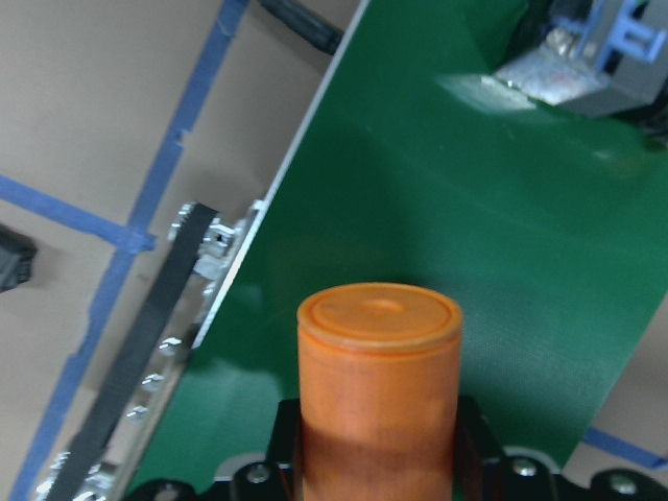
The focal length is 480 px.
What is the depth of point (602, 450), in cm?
28.3
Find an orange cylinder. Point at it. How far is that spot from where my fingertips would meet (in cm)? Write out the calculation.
Where the fingertips would meet: at (374, 426), depth ≈ 16.0 cm
Orange cylinder: at (379, 343), depth ≈ 12.4 cm
Ahead = object depth - fingertip depth = 12.4 - 16.0 = -3.6 cm
Right of the fingertips ≈ -0.2 cm
Down from the fingertips ≈ -3.4 cm
Straight-line distance = sqrt(ahead^2 + right^2 + down^2) = sqrt((-3.6)^2 + (-0.2)^2 + (-3.4)^2) = 5.0 cm
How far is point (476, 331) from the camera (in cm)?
17.8
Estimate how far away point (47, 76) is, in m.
0.212
